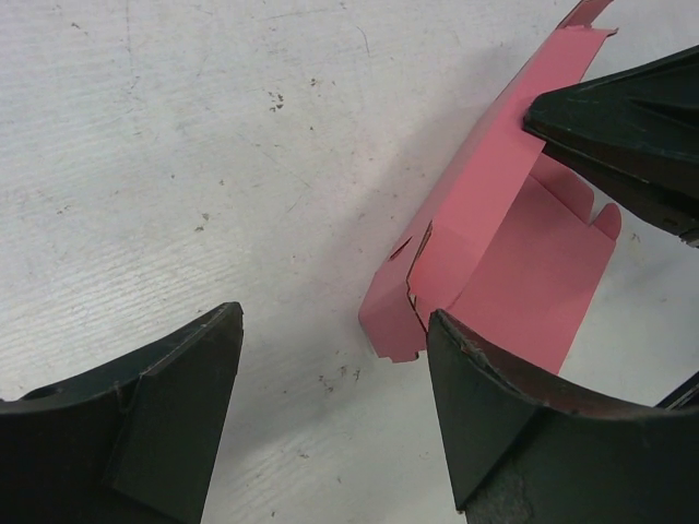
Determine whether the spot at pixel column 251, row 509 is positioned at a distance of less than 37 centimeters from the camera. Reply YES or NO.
YES.
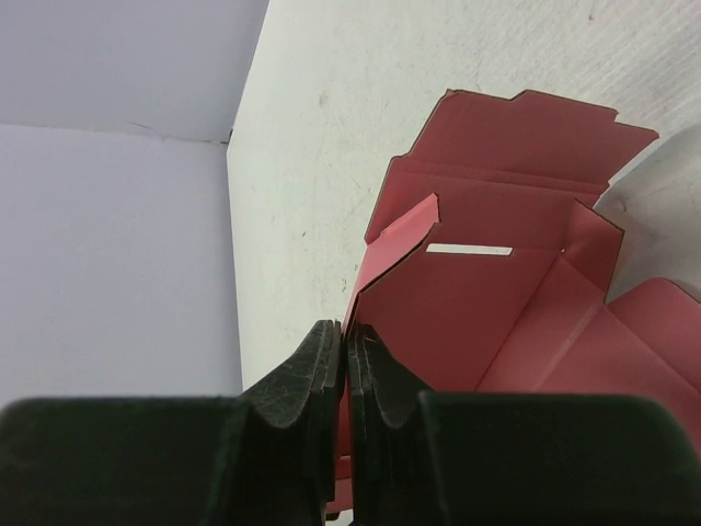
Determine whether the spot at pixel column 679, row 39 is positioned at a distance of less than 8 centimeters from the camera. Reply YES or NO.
NO.
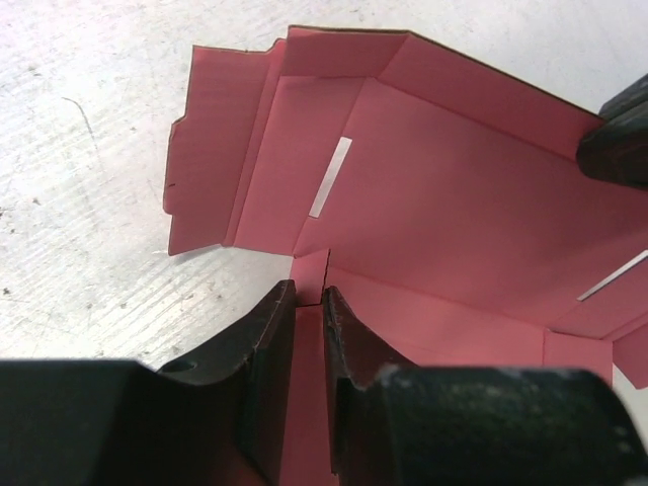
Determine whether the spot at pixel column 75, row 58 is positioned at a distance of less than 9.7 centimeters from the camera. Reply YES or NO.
NO.
